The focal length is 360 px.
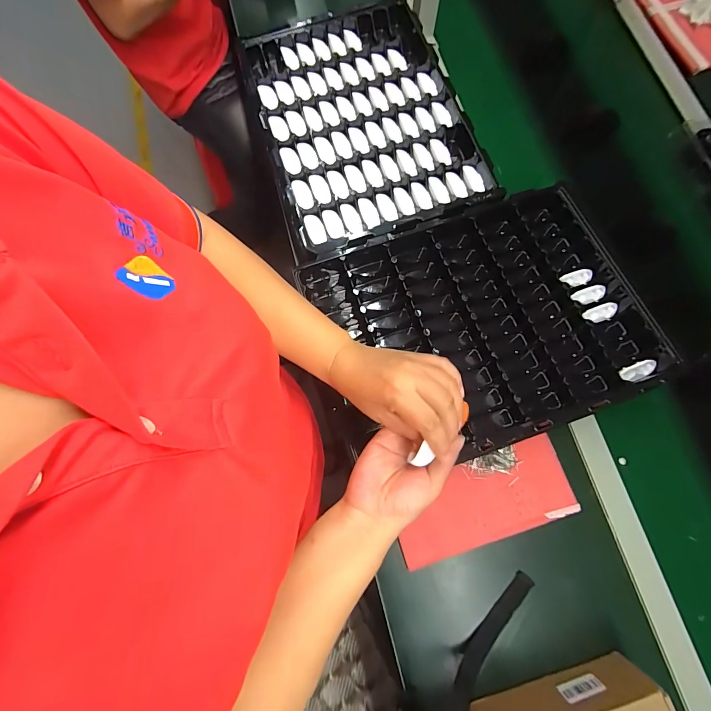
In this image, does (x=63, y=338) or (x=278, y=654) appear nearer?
(x=63, y=338)

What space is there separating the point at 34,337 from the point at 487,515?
1.801 ft

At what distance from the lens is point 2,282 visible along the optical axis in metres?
0.136

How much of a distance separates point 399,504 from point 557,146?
92.2 cm

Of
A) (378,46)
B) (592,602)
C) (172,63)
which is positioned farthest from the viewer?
(172,63)

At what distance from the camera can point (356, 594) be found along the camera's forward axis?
300 millimetres

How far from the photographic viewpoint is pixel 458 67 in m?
0.919

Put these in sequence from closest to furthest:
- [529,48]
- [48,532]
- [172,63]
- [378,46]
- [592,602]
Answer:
[48,532] → [592,602] → [378,46] → [529,48] → [172,63]

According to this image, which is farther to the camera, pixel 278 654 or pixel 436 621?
pixel 436 621

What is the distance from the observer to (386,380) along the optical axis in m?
0.316

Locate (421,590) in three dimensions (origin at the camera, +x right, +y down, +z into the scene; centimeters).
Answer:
(9.4, 33.5, 50.8)

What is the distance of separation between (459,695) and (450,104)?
89.6 centimetres

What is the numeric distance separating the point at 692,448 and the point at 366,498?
0.554 meters

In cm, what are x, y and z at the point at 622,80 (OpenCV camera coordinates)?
(57.7, -59.5, 77.1)

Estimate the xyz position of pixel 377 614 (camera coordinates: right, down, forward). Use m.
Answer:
(0.064, 0.738, 1.016)

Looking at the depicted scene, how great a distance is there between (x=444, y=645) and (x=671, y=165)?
93.0 cm

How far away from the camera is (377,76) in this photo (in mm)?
657

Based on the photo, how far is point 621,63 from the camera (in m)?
0.780

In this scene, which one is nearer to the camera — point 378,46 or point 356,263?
point 356,263

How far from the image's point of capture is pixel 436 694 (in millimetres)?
488

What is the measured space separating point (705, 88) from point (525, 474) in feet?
2.867

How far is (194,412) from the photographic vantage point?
19.6cm

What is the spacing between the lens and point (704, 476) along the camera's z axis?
0.542 metres
